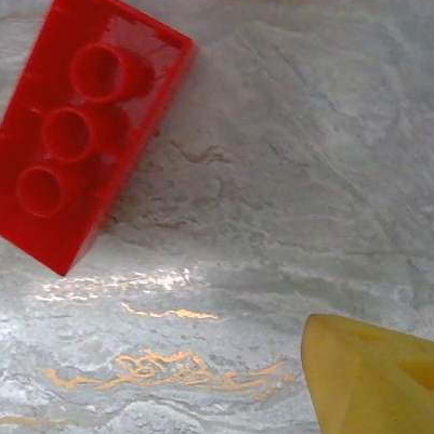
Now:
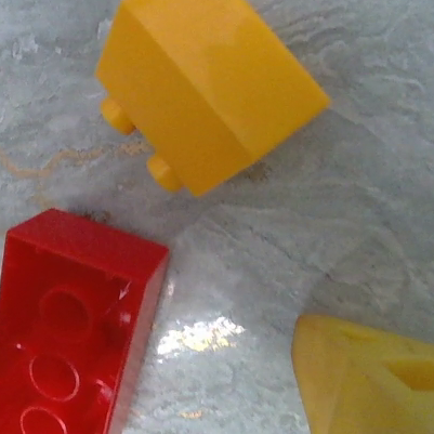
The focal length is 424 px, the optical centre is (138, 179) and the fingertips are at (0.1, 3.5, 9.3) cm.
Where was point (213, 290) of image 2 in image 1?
[224, 104]
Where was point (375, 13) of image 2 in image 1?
out of view
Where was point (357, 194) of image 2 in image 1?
[380, 31]
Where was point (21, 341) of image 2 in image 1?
[38, 106]
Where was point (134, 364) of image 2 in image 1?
[140, 149]
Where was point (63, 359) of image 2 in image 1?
[82, 117]
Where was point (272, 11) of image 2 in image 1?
out of view
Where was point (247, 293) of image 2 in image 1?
[254, 112]
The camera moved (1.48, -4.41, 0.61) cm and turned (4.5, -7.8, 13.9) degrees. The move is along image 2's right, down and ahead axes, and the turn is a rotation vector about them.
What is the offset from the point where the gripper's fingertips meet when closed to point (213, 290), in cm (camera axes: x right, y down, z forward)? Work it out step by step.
Match in image 1: (224, 104)
Lens distortion: small
Without the rotation = (224, 104) rotated by (-4.5, 7.8, -13.9) degrees = (267, 110)
Shift in y = 110 - 290 = -180 px
Pixels from centre = 110 - 179 = -69 px
Depth = (focal length · move down - pixels from centre · move ahead) / shift = (424 · (-4.41) - (-69) · 0.61) / (-180) = (-1869.84 - (-42.09)) / (-180) = -1827.75 / (-180) = 10.2 cm
Right of the camera = (x - centre x) · depth / focal length = (213 - 138) · 10.2 / 424 = 1.8 cm
Down from the camera = (y - centre y) · depth / focal length = (290 - 179) · 10.2 / 424 = 2.7 cm
Offset = (right, down, depth) - fingertips = (1.8, 2.7, 10.2) - (0.1, 3.5, 9.3) = (1.7, -0.8, 0.9) cm
Between the fingers? maybe
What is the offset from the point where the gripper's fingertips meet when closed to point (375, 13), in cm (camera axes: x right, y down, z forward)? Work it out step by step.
Match in image 1: out of view, so can't triangulate
Estimated depth ≈ 7.9 cm
Right of the camera = (x - centre x) · depth / focal length = (375 - 138) · 7.9 / 424 = 4.4 cm
Down from the camera = (y - centre y) · depth / focal length = (13 - 179) · 7.9 / 424 = -3.1 cm
Offset = (right, down, depth) - fingertips = (4.4, -3.1, 7.9) - (0.1, 3.5, 9.3) = (4.3, -6.6, -1.4) cm
Between the fingers? no
